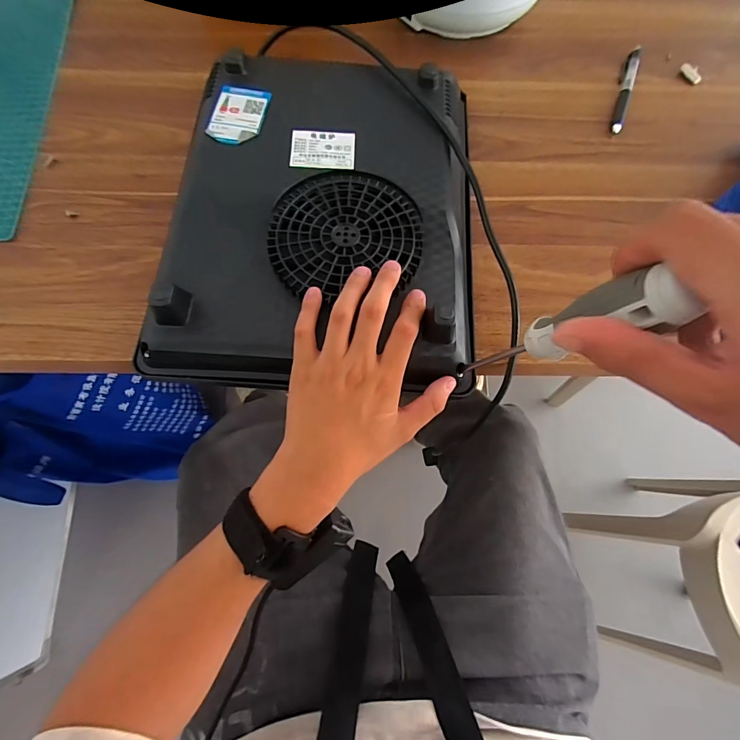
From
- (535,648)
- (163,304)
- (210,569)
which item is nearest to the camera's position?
(210,569)

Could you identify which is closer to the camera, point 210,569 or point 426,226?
point 210,569

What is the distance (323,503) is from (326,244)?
196 millimetres

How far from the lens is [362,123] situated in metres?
0.362

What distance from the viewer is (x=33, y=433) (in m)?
0.748

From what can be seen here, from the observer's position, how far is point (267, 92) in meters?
0.368

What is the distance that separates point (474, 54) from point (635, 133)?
0.696ft

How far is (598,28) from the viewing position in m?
0.500

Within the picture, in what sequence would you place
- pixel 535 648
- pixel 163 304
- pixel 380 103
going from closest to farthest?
1. pixel 163 304
2. pixel 380 103
3. pixel 535 648

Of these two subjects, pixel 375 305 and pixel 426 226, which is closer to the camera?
pixel 375 305

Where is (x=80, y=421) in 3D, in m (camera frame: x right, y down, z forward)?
(-0.570, 0.102, 0.786)

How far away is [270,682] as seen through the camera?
0.398m

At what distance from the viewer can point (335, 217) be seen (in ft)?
1.073

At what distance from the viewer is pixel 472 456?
527 millimetres

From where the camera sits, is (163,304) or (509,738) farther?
(509,738)

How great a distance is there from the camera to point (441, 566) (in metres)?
0.484

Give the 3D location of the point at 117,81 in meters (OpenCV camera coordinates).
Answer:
(-0.278, -0.317, 0.440)

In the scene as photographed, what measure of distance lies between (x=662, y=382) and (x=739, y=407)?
22mm

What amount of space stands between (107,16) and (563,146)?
552mm

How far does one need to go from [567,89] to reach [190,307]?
0.490 m

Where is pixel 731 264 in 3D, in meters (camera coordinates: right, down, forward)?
(0.107, -0.031, 0.118)

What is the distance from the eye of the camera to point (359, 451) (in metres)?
0.282

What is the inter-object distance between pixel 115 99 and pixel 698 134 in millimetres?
645
